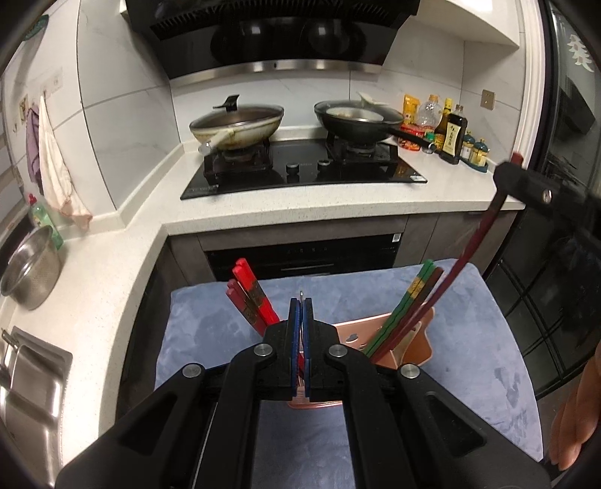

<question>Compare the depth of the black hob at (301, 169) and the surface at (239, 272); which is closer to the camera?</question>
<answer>the surface at (239, 272)</answer>
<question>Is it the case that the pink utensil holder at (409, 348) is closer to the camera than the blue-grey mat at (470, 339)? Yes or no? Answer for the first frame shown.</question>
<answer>yes</answer>
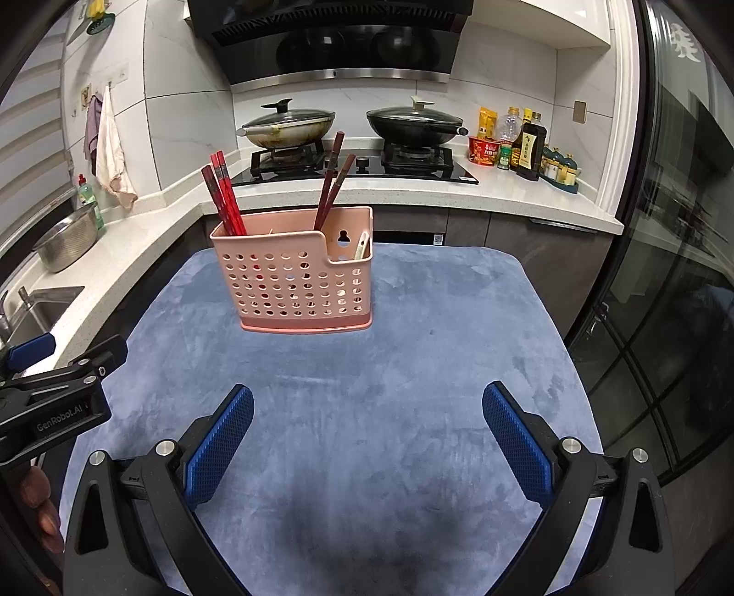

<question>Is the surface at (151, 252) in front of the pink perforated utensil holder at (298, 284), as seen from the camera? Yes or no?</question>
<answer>no</answer>
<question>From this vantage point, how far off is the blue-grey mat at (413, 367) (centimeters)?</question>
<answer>32.9 cm</answer>
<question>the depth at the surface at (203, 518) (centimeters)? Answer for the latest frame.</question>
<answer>18.4 cm</answer>
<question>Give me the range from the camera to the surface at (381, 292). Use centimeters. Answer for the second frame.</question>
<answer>43.0 cm</answer>
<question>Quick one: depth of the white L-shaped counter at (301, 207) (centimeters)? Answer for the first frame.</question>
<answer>54.2 cm</answer>
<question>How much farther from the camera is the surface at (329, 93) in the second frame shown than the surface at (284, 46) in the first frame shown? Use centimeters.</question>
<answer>29.4 cm</answer>
